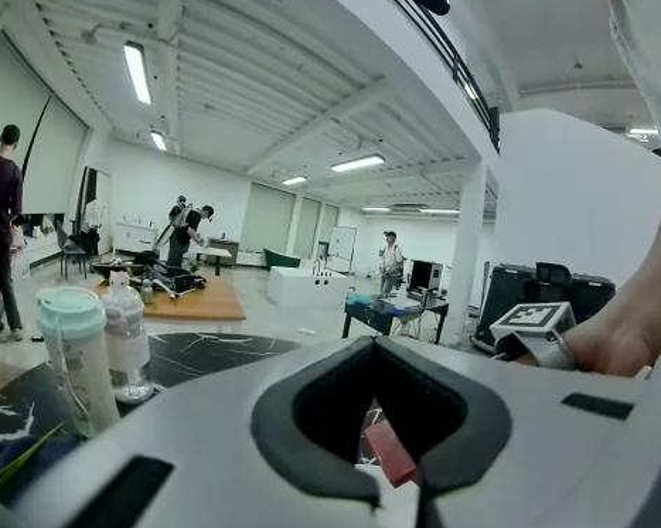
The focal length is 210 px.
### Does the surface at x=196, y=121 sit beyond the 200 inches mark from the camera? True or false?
False

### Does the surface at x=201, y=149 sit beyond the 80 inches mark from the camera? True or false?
True

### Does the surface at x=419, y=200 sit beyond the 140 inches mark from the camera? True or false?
True

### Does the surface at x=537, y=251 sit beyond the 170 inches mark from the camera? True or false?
False

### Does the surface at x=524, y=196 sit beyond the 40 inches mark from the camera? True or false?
True

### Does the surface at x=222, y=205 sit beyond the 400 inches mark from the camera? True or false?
False

